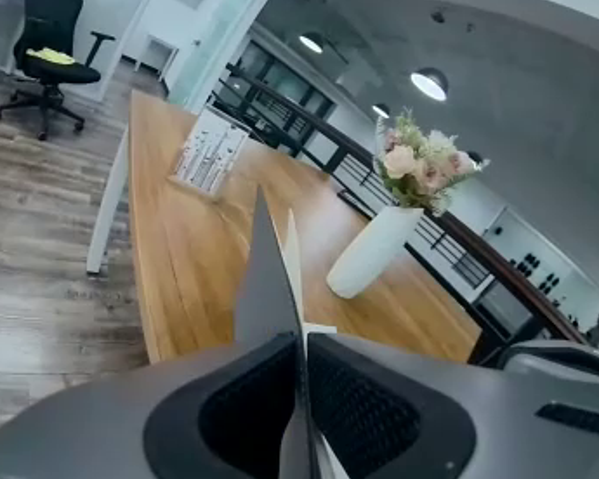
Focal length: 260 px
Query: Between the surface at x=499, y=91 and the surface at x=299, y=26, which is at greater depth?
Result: The surface at x=299, y=26.
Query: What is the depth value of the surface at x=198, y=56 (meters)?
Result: 2.69 m.
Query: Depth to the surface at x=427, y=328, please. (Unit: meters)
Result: 0.58 m.
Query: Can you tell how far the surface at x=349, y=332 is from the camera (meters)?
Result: 0.40 m.
